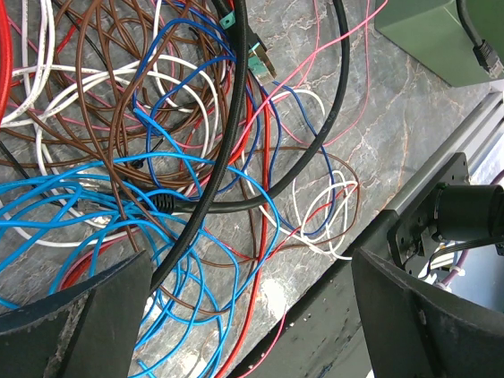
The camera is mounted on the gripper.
Turn this picture through a half turn: is the small connector @ (487, 57) then on the right or left of it? -> left
Is a rightward sweep from the image centre the one that risks meeting the small connector @ (487, 57)? -> yes
